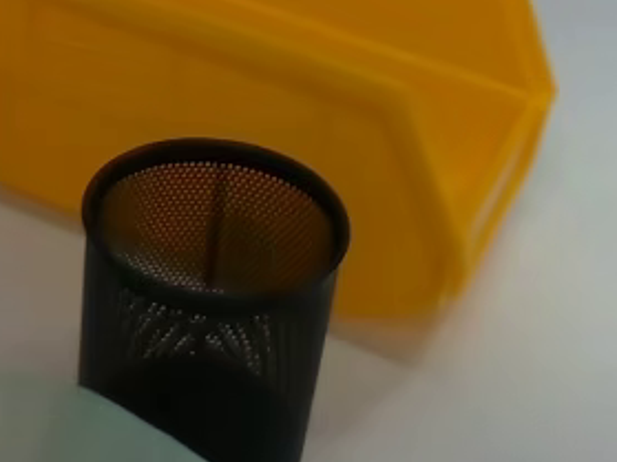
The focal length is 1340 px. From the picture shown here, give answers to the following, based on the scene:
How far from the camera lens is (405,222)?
49.4 centimetres

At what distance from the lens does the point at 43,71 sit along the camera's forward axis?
52.8 centimetres

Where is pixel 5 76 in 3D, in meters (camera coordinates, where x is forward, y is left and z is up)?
(0.538, 0.121, 0.062)

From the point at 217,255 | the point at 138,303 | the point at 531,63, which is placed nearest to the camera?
the point at 138,303

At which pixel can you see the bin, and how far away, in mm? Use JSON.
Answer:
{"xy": [266, 38], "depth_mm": 475}

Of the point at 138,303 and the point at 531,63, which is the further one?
the point at 531,63

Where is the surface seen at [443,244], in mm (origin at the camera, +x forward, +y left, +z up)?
(490, -49, -5)

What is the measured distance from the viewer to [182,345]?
0.394 m

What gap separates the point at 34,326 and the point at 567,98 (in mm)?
330

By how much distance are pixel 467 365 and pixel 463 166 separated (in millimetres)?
116

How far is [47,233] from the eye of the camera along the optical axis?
562mm

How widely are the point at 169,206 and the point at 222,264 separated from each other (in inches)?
1.23

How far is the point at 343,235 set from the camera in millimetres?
414

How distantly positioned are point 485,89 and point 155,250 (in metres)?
0.195

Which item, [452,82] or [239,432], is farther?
[452,82]

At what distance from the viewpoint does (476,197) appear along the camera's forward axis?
51.9 centimetres

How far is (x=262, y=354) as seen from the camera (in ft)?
1.317

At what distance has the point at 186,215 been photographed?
460 mm
